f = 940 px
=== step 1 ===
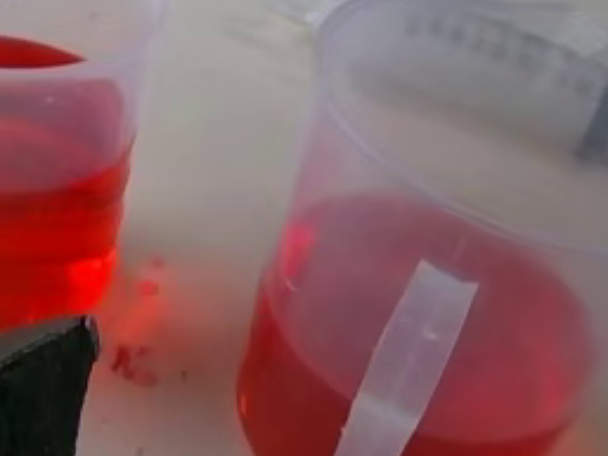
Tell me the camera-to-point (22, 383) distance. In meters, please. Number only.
0.079
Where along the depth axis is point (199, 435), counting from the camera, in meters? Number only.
0.230
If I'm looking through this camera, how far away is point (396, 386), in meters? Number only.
0.157
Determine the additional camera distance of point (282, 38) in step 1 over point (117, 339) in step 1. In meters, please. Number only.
0.133
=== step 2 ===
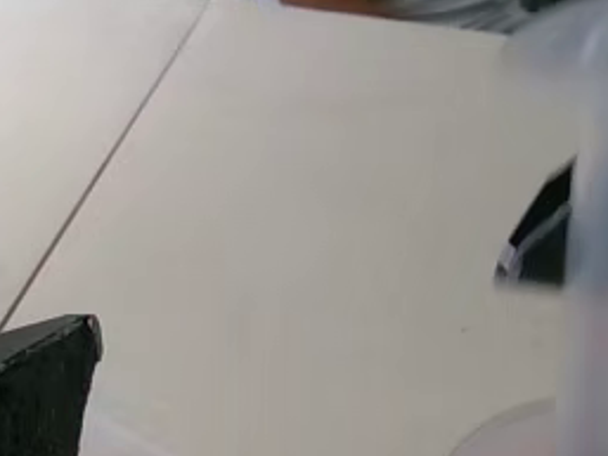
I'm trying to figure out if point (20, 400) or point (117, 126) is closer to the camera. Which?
point (20, 400)
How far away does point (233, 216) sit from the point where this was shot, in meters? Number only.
0.430
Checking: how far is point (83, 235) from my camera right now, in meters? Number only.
0.407
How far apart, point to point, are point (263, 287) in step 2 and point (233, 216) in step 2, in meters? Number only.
0.056
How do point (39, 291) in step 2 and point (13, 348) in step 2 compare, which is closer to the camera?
point (13, 348) in step 2
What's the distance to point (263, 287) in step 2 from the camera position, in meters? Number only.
0.386
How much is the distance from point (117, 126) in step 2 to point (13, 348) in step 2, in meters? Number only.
0.418
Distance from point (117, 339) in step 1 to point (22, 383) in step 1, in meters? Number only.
0.171
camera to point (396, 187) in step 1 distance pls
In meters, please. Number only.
0.163
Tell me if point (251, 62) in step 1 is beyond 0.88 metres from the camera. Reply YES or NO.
NO
